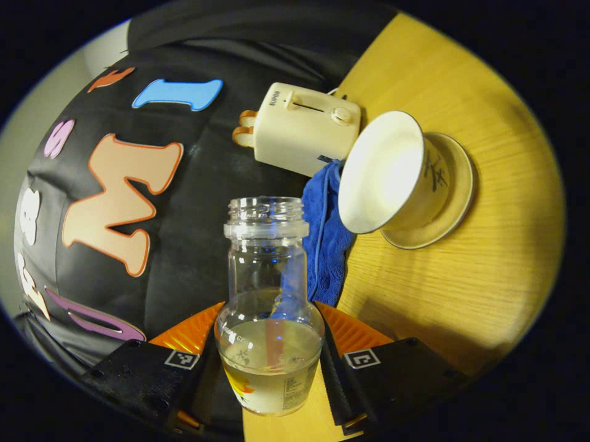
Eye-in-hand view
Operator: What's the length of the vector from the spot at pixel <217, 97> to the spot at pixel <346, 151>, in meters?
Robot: ~0.453m.
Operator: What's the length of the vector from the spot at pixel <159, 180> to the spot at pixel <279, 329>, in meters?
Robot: ~0.487m.
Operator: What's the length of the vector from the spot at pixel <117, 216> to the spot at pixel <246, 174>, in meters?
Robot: ~0.371m.
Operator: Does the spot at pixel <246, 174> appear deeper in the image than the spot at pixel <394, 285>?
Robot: Yep.
